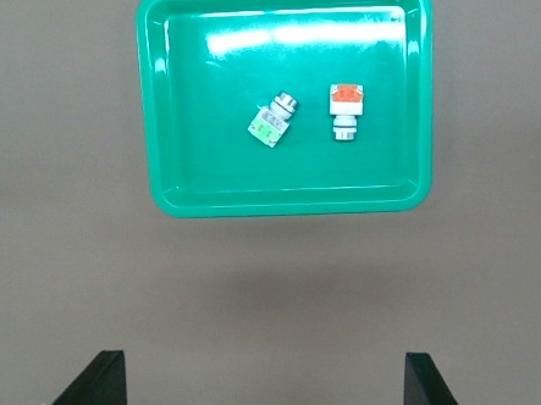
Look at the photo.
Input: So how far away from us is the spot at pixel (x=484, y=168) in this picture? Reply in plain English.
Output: 55.8 cm from the camera.
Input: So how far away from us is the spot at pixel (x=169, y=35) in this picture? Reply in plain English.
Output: 55.9 cm from the camera.
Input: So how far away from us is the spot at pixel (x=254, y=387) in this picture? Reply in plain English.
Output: 63.8 cm from the camera.
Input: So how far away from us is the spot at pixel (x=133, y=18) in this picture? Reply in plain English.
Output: 55.9 cm from the camera.
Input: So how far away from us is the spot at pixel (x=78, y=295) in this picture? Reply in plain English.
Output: 63.3 cm from the camera.
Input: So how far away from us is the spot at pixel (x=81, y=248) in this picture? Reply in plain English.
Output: 62.0 cm from the camera.
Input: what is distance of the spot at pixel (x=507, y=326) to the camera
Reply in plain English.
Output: The camera is 59.5 cm from the spot at pixel (x=507, y=326).
